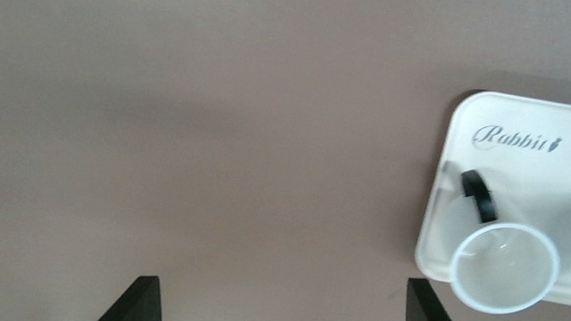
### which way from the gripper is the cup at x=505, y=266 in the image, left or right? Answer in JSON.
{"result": "right"}

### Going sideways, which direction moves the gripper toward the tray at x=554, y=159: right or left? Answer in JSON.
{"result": "right"}

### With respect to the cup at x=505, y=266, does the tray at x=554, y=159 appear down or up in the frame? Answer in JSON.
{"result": "up"}

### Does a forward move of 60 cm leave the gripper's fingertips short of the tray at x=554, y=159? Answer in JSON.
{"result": false}

